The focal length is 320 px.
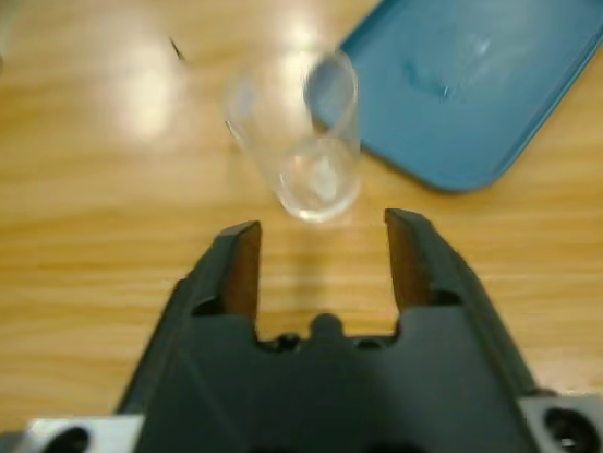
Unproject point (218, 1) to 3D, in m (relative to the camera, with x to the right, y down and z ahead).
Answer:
(-0.086, -0.236, 0.361)

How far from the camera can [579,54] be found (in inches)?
9.19

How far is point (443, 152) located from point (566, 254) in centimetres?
10.3

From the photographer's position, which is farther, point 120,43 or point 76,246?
point 120,43

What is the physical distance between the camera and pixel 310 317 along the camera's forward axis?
0.697 ft

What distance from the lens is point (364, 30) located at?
0.289 meters

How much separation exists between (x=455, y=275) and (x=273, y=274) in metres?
0.166

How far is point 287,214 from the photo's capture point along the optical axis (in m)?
0.246

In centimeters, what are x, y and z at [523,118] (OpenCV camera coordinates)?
(15.9, -7.8, 22.6)

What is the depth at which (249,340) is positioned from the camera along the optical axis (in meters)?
0.056

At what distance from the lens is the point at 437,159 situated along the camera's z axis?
231mm

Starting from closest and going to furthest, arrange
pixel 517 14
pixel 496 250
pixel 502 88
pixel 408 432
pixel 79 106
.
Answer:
pixel 408 432
pixel 496 250
pixel 502 88
pixel 517 14
pixel 79 106

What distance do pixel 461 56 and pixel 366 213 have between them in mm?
154

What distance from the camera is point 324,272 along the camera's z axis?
0.222 metres

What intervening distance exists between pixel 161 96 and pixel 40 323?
22.3 centimetres

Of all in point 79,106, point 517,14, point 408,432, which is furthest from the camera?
point 79,106

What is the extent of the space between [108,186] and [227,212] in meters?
0.122

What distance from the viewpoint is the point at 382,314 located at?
0.201 meters

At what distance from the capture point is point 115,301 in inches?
10.05

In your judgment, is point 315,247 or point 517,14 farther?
point 517,14

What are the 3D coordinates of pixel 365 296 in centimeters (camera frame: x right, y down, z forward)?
(4.2, 4.6, 20.8)

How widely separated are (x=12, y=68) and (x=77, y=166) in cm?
21.8
